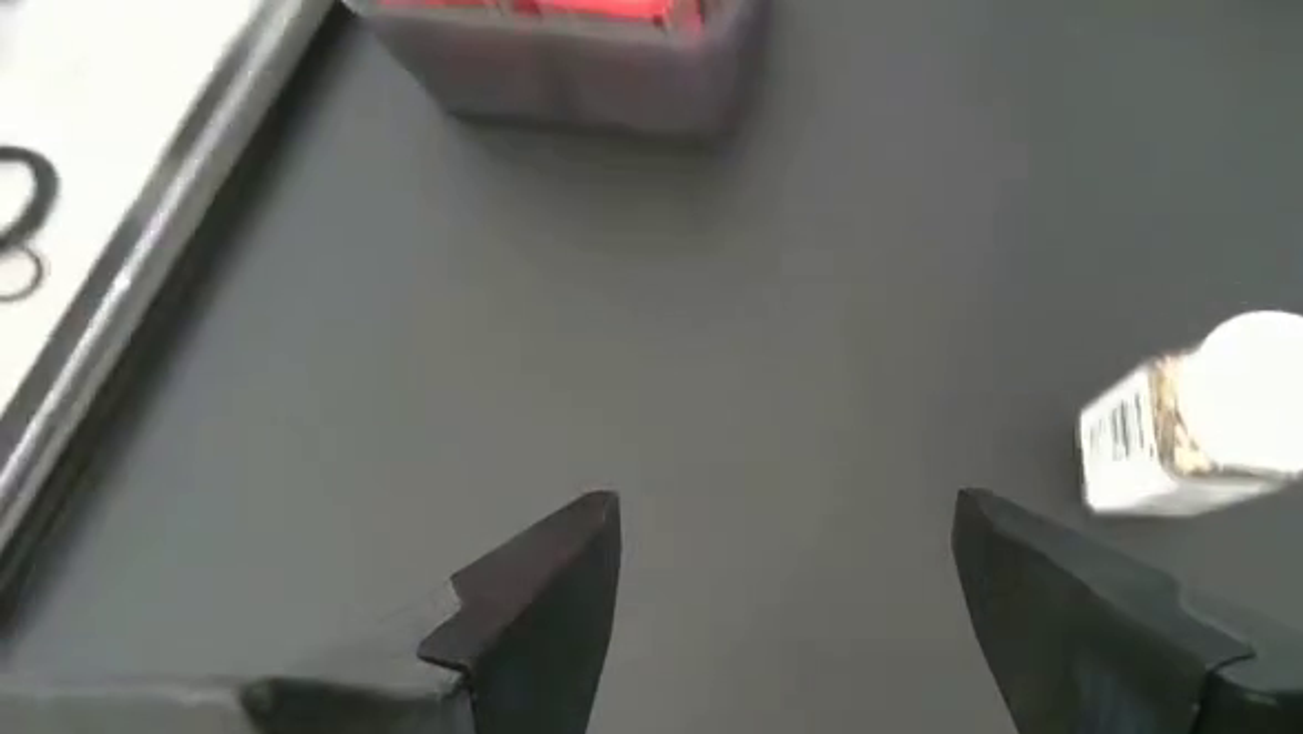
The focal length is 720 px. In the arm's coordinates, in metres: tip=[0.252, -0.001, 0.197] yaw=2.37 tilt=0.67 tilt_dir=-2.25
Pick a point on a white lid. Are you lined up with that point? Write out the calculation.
White lid: pixel (1273, 384)
Spot straight below the gripper: (775, 606)
Offset right in the picture ≈ 0.148 m
Offset up in the picture ≈ 0.056 m
Picture right, in the arm's axes = (cos(yaw), sin(yaw)) = (cos(2.37), sin(2.37)) = (-0.717, 0.697)
Picture up, in the arm's axes = (-sin(yaw), cos(yaw)) = (-0.697, -0.717)
Move = offset right · picture right + offset up · picture up = 0.148 · (-0.717, 0.697) + 0.056 · (-0.697, -0.717) = (-0.145, 0.063) m
New position = tip + move = (0.252, -0.001) + (-0.145, 0.063) = (0.107, 0.062) m
Distance to move = √((-0.145)² + 0.063²) = 0.158 m
Lined up (within 0.02 m)? 0.158 ≥ 0.02, so no
